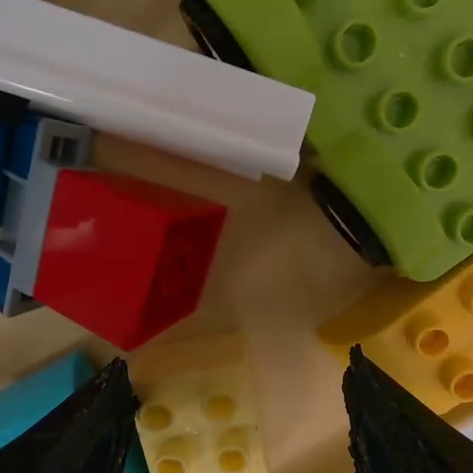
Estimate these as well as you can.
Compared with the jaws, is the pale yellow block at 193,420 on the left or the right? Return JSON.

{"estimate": "left"}

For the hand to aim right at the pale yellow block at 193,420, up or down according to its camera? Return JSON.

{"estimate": "down"}

